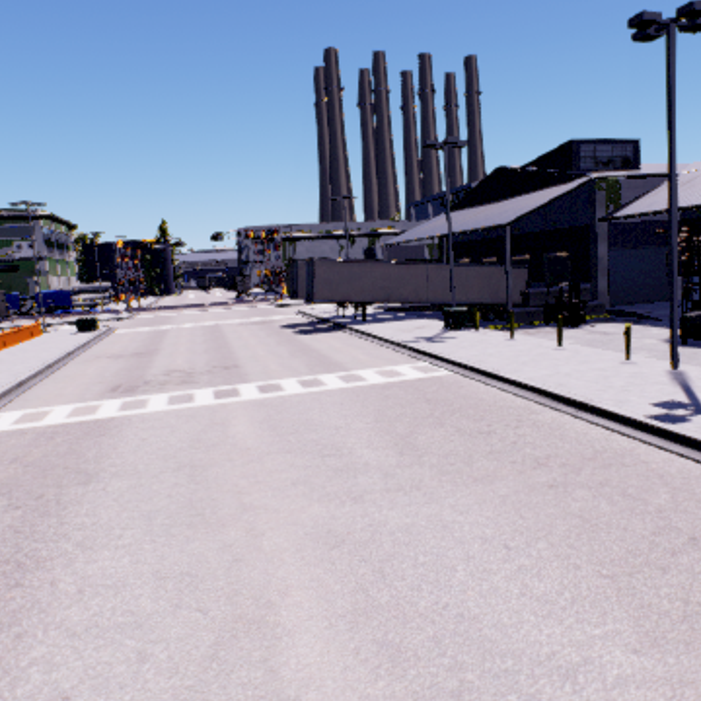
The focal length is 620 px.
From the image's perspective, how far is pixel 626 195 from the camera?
35121 mm

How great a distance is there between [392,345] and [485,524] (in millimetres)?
20546

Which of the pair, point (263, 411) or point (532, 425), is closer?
point (532, 425)

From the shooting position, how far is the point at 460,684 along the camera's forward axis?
570cm

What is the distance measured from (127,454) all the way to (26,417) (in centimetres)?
702

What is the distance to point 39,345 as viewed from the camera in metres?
40.8

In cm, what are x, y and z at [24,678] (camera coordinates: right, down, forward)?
(-321, 327, 666)

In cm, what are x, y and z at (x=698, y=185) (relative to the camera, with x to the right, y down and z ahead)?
(1819, -858, 3062)

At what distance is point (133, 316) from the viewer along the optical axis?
230ft

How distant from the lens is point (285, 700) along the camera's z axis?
582 cm

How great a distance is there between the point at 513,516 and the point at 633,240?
31.5m

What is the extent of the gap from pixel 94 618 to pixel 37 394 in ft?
60.3

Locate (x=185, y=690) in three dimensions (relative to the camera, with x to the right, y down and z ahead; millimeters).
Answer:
(-1515, 3210, 6140)

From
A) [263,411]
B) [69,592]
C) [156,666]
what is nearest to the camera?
[156,666]

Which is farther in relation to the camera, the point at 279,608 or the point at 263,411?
the point at 263,411

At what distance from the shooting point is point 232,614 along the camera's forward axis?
739 cm

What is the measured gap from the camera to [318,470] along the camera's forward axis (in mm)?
12263

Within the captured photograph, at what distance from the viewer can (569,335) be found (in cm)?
2758

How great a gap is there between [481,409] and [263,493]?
22.3ft

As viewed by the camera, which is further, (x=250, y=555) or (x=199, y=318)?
(x=199, y=318)

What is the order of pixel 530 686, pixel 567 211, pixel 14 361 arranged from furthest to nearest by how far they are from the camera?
pixel 567 211 → pixel 14 361 → pixel 530 686

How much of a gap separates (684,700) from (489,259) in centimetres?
4635

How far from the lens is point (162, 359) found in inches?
1240
